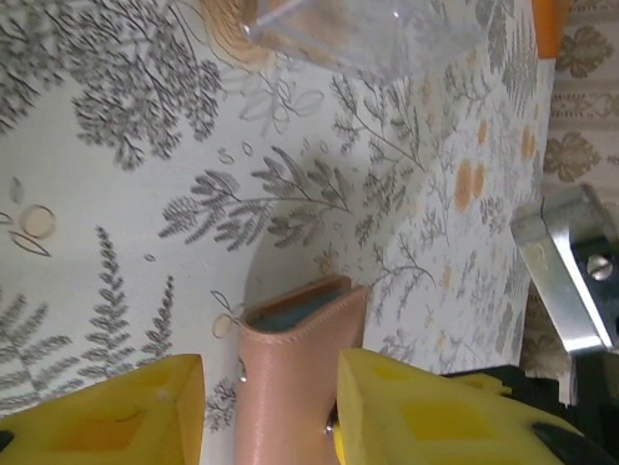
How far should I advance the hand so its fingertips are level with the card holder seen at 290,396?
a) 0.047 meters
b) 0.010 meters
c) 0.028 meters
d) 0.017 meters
a
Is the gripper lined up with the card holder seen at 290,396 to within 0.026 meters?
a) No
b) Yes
a
